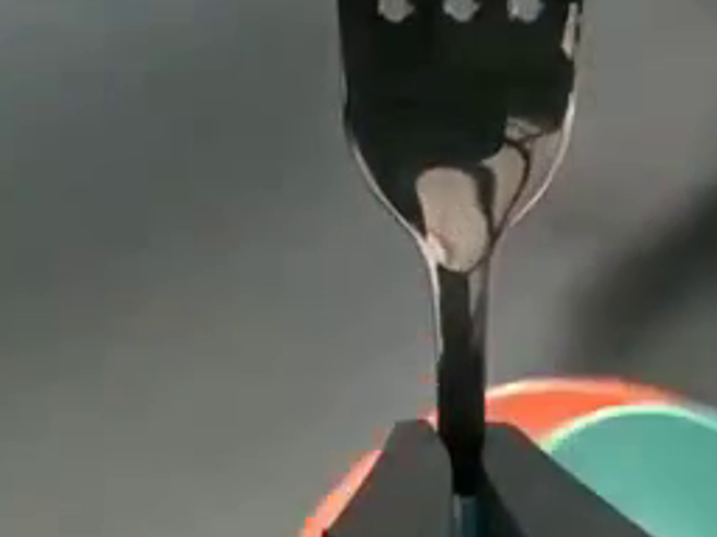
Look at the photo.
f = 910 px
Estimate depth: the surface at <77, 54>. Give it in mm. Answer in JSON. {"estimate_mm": 455}
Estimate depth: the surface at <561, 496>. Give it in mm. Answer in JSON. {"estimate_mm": 83}
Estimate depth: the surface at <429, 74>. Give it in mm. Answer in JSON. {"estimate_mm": 101}
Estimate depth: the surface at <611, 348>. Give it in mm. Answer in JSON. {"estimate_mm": 440}
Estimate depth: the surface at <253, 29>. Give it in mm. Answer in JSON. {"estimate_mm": 492}
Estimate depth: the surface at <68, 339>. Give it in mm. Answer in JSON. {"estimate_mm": 378}
